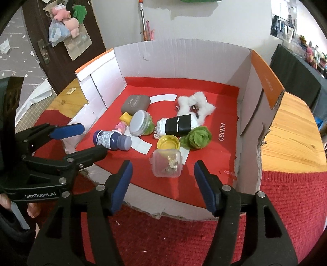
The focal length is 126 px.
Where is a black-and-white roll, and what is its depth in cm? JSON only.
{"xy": [180, 126], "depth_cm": 17.2}
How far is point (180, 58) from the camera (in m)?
0.20
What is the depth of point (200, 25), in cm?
75.4
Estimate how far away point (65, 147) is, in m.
0.15
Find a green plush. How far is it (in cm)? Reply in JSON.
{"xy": [197, 137], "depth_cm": 14.3}
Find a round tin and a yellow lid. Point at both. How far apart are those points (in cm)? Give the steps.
Round tin: at (140, 123), depth ≈ 17.8 cm
Yellow lid: at (168, 142), depth ≈ 17.2 cm
Offset across the image ≈ 4.9 cm
Depth offset = 17.8 − 17.2 = 0.6 cm
Straight-line distance = √(offset across the image² + depth offset²) = √(4.9² + 0.6²) = 4.9 cm
